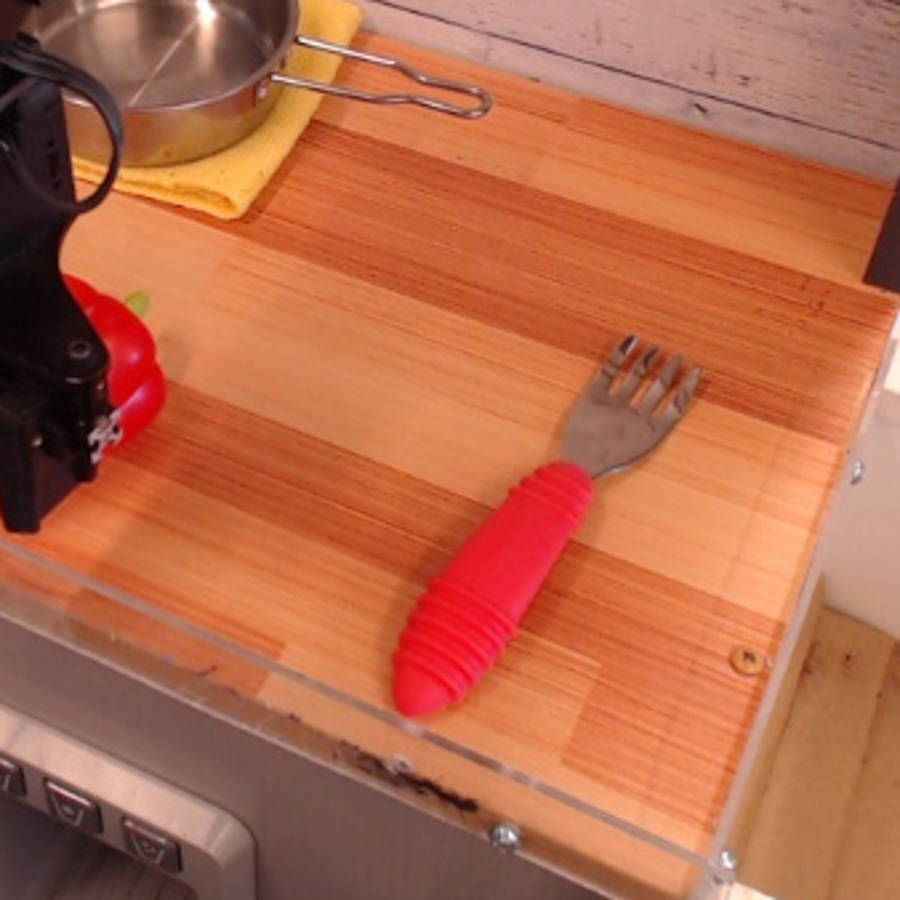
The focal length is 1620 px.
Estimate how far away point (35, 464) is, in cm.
35.5
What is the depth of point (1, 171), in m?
0.342
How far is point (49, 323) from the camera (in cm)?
34.7
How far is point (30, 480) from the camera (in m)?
0.359
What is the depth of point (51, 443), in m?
0.357
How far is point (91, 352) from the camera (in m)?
0.340
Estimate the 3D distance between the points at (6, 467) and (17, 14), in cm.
10.3
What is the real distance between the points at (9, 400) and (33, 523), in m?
0.040
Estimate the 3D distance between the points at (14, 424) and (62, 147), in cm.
6.1
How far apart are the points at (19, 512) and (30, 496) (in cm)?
1.1
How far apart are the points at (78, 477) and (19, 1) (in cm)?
12.4
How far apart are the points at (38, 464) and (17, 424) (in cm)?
1.4
